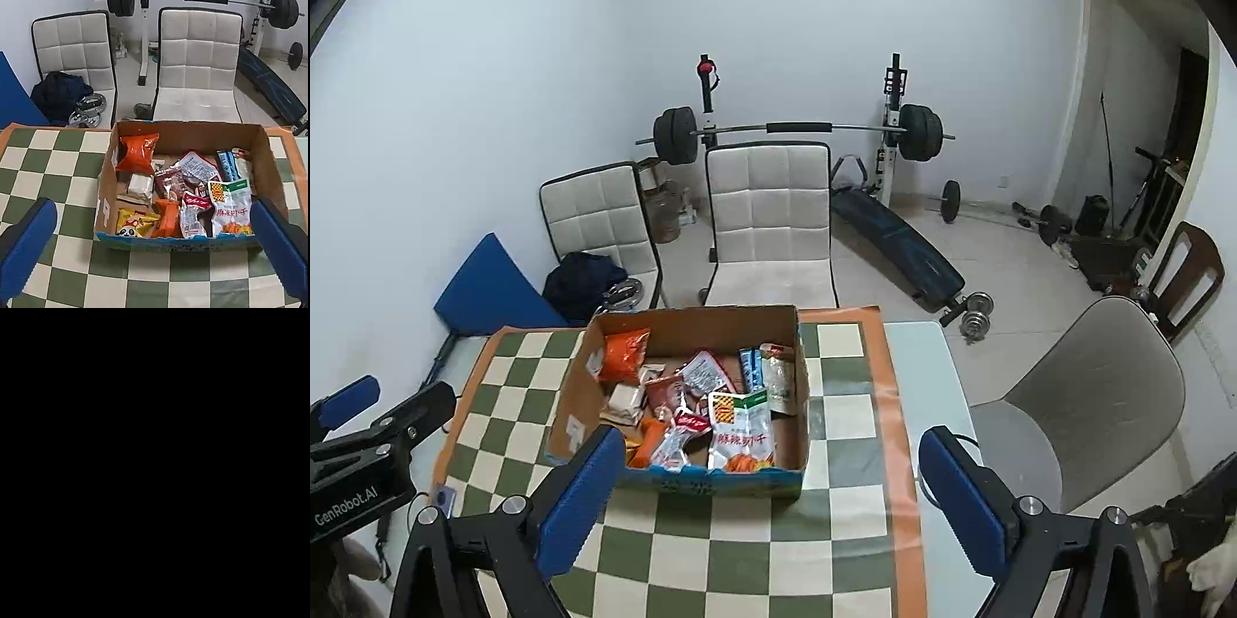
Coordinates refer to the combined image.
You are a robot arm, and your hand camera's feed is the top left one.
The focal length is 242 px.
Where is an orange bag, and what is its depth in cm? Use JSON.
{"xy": [139, 152], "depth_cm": 49.6}
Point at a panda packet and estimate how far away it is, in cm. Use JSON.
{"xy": [132, 225], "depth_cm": 41.7}
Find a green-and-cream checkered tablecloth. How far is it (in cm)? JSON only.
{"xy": [150, 294], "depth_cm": 37.3}
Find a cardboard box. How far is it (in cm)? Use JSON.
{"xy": [270, 168], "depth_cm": 44.7}
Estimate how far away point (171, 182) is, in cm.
50.6
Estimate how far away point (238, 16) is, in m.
0.96
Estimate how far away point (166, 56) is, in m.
1.12
